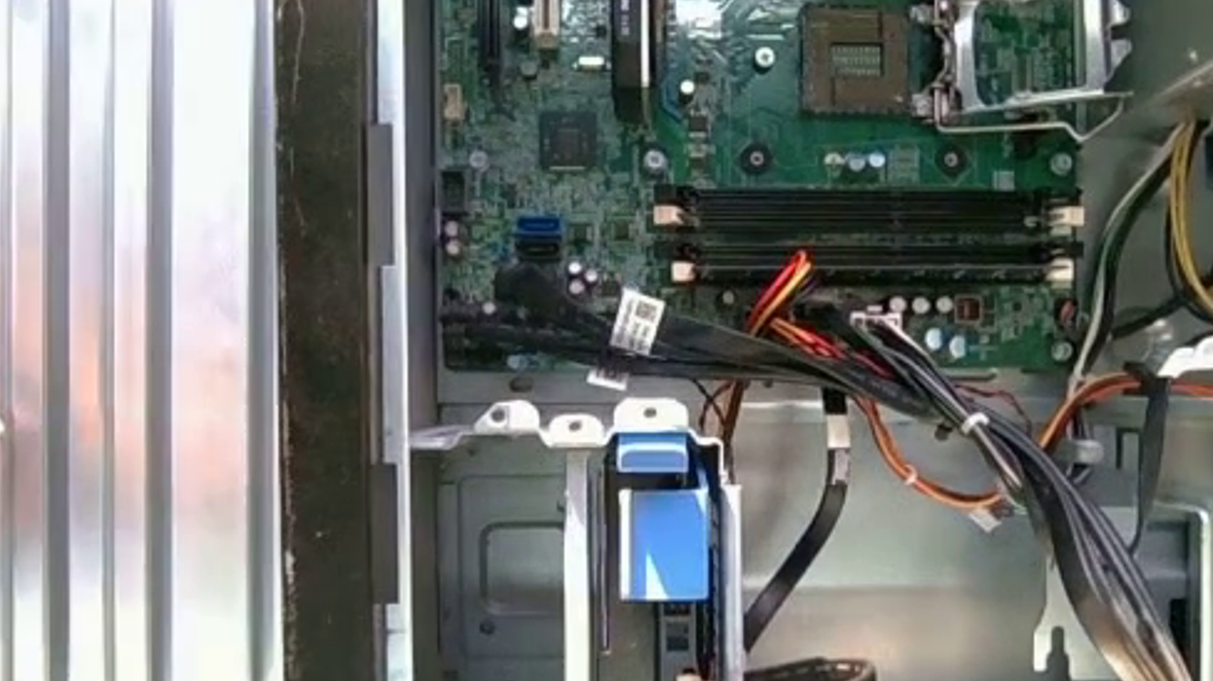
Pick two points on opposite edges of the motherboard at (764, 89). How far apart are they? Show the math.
Physical size ≈ 24.2 cm
Endpoints: (438, 89), (1099, 89)
Size in pixels = 1099 - 438 = 661 px
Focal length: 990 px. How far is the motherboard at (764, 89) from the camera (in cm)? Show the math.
Distance from the camera = focal length * physical size / size in pixels = 990 * 24.2 / 661 = 36.2 cm
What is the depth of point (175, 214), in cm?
38.3
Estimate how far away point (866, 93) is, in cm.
37.4
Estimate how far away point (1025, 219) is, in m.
0.37
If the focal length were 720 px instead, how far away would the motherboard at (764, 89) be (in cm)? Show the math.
Distance from the camera = focal length * physical size / size in pixels = 720 * 24.2 / 661 = 26.4 cm
